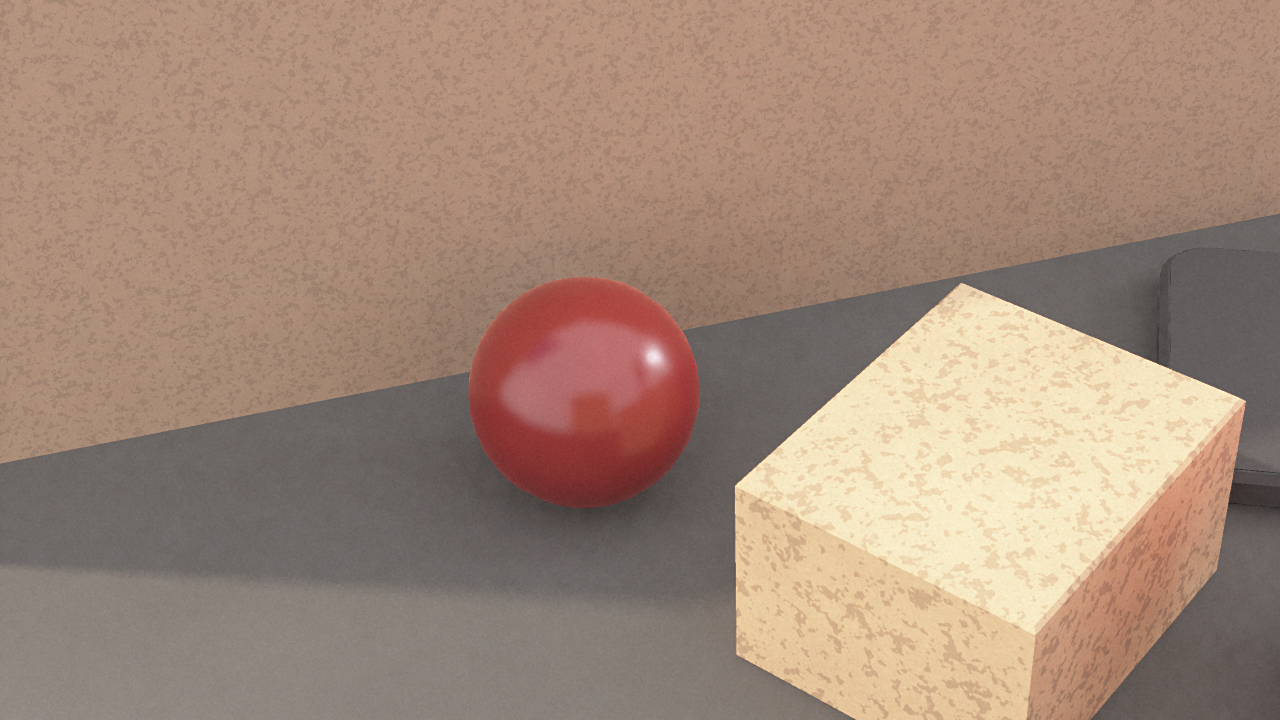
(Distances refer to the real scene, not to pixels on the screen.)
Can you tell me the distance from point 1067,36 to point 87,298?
197 mm

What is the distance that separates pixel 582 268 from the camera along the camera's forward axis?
451mm

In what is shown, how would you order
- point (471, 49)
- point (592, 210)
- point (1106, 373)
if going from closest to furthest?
point (1106, 373) → point (471, 49) → point (592, 210)

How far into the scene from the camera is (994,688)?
35.3 cm

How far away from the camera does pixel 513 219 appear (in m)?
0.439

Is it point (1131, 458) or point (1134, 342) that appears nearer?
point (1131, 458)

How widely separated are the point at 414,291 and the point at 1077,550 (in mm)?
150

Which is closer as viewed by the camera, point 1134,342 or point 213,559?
point 213,559

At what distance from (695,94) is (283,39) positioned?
0.080 metres

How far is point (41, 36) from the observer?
389mm

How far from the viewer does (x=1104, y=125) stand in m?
0.464

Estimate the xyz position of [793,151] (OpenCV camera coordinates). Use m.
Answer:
(0.030, -0.041, 0.447)

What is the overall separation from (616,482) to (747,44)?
88mm

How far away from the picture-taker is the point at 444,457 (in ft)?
1.438

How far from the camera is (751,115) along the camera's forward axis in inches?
17.28

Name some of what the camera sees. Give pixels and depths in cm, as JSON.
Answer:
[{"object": "box", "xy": [983, 522], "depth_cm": 35.9}]

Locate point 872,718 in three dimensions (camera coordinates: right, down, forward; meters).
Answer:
(0.039, 0.060, 0.378)

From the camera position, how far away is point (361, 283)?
43.8cm
